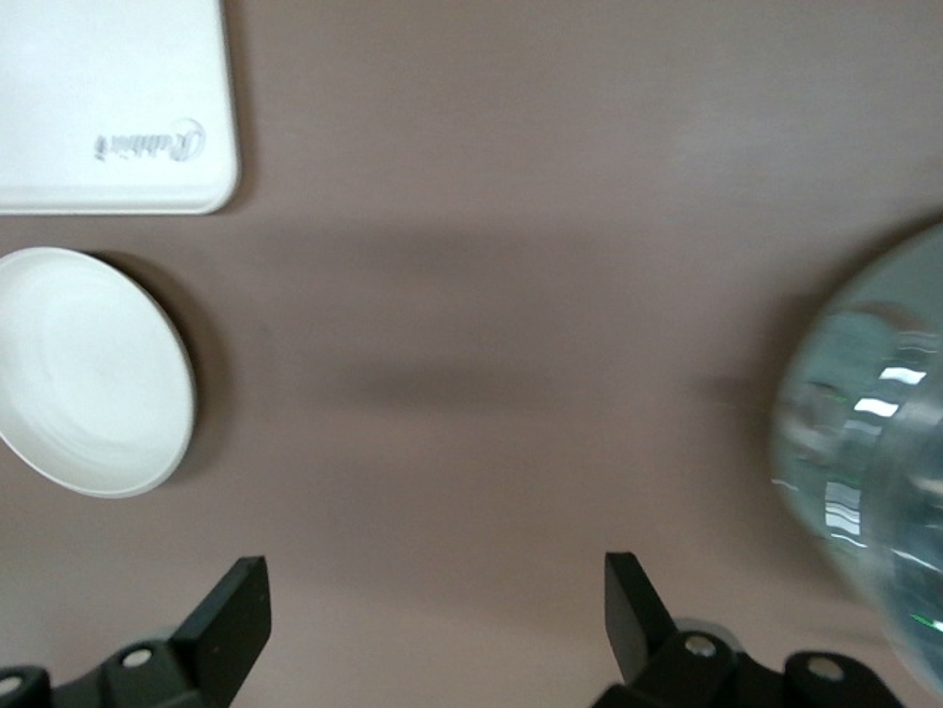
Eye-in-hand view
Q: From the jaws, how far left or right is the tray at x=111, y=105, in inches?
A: left: 9.3 in
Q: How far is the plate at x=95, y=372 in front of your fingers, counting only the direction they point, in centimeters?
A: 29.8 cm
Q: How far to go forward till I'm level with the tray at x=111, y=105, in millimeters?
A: 249 mm
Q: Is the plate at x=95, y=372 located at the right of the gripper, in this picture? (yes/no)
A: no
